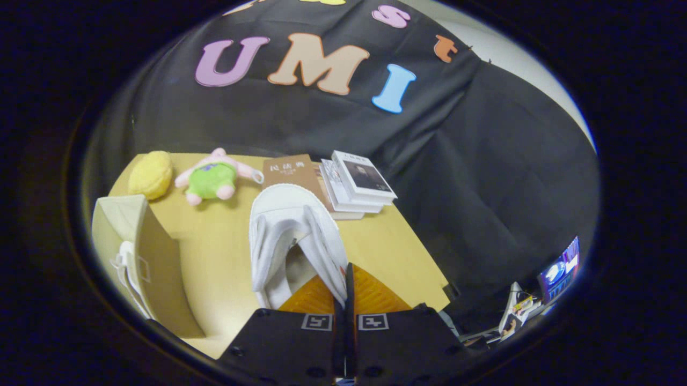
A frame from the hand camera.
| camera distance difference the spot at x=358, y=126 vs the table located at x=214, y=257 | 0.527 m. |
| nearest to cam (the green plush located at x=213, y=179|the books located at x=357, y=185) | The green plush. |
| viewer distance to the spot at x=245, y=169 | 0.433 m. |
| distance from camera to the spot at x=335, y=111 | 0.716 m. |
